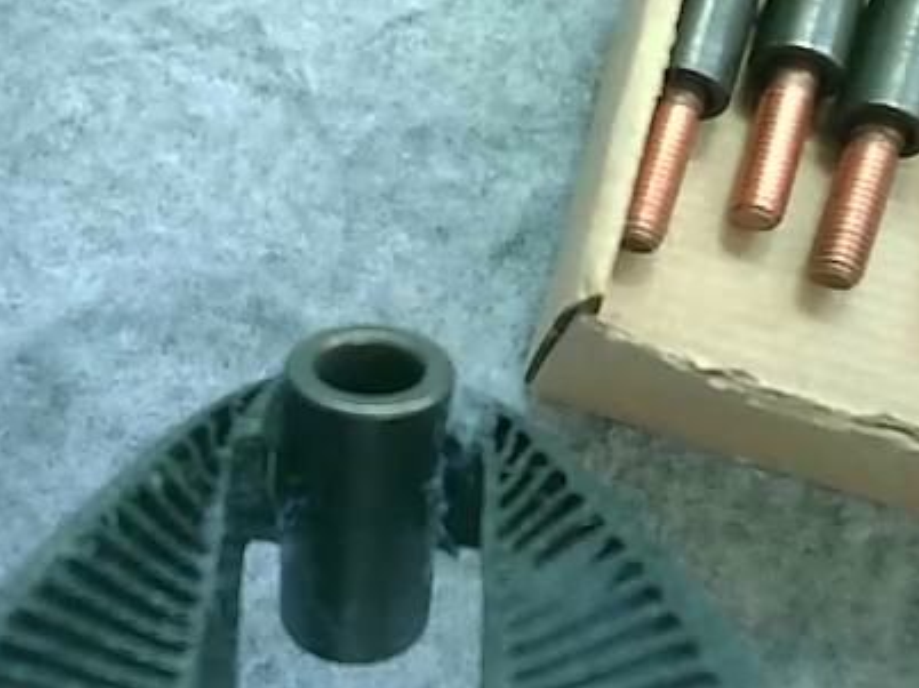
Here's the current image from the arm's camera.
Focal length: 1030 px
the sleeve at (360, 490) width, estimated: 1.9 cm
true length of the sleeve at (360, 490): 3.9 cm
